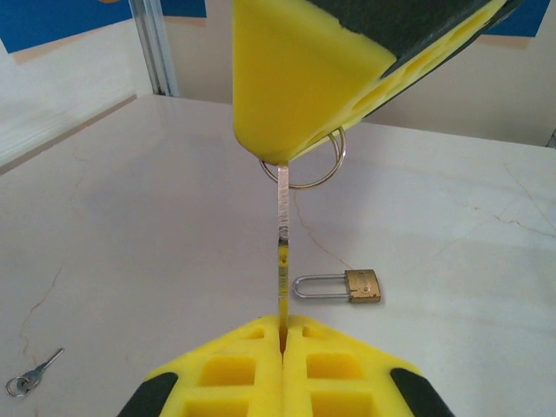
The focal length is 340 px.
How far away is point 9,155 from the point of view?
48.6 cm

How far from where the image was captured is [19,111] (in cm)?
48.9

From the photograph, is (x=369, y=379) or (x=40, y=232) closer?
(x=369, y=379)

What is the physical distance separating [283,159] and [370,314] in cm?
23.1

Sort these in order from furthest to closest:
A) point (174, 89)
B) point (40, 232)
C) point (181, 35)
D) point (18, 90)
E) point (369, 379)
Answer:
point (174, 89) > point (181, 35) > point (18, 90) > point (40, 232) > point (369, 379)

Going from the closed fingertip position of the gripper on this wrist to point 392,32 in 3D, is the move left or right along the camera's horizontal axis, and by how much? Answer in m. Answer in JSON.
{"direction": "right", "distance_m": 0.018}

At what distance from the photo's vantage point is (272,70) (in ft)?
0.23

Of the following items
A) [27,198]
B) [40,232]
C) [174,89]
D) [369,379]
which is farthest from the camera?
[174,89]

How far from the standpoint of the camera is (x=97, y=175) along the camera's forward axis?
17.83 inches

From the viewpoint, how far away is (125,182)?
0.44 metres

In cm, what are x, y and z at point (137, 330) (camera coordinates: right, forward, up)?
(-11.3, 27.3, -9.9)

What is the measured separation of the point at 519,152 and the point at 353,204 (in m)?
0.27

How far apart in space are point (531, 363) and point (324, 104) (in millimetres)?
280

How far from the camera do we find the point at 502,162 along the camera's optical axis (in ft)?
1.49

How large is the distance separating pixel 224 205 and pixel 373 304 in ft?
0.65

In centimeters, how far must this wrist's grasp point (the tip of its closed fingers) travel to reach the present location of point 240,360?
2.4

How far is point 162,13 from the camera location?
65.5 cm

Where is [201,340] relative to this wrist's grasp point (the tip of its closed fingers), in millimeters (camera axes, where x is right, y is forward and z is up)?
(-62, 172, -68)

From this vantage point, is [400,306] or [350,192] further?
[350,192]

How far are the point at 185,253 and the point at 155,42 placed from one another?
0.52m

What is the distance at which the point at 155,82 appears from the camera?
2.362ft

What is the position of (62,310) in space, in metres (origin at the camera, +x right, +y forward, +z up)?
(-0.184, 0.289, -0.088)

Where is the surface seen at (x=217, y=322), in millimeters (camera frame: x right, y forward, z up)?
(-50, 277, -93)

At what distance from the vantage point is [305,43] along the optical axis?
63mm

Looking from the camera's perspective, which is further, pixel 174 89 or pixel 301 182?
pixel 174 89

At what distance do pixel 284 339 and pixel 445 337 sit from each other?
0.768 feet

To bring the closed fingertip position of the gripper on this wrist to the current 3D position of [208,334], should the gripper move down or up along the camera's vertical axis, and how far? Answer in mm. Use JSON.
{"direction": "down", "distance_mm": 65}
